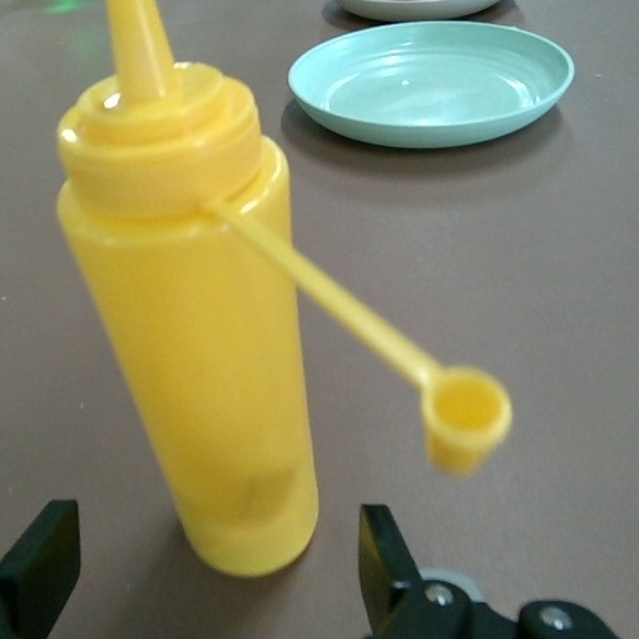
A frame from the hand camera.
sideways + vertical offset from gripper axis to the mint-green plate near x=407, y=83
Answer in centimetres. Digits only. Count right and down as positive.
[12.6, -20.2]

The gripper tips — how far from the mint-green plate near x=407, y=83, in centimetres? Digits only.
39.3

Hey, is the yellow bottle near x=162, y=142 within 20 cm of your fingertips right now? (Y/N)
Y

